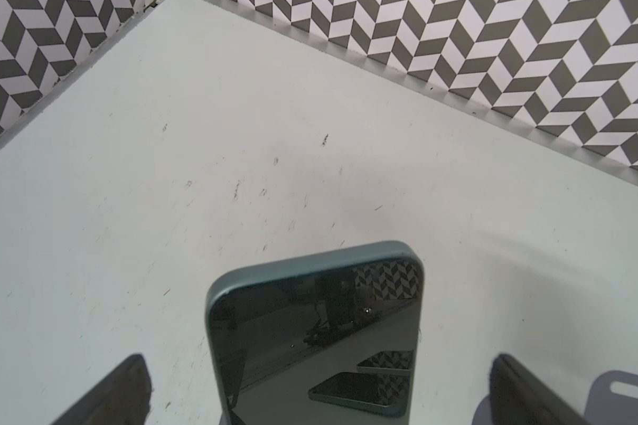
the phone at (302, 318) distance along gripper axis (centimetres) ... 2.1
